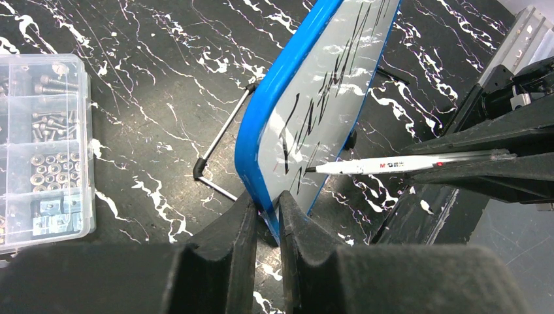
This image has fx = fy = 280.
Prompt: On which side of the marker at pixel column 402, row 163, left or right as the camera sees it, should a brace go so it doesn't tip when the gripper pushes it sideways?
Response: Right.

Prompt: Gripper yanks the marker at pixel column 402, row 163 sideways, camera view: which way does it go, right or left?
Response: Left.

